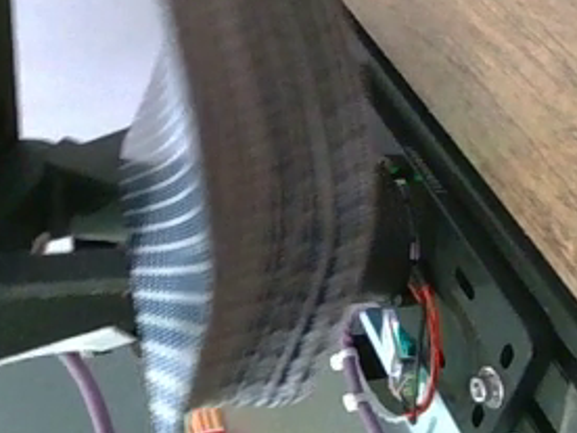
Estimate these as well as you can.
What depth does the camera see point [410, 44] at? Answer: 37.5 cm
Judge whether point [567, 239] lies more than 70 cm away from the camera. (yes/no) Answer: no
Under 34 cm from the camera, point [63, 65]? (yes/no) Answer: no
How far is it from point [425, 134] over to point [406, 130]? Answer: 1.5 cm
Quick check: how far is point [410, 44] from point [63, 65]? Answer: 32.9 cm
distance camera point [406, 130] Answer: 38.1 cm
the depth at point [425, 134]? Answer: 36.8 cm
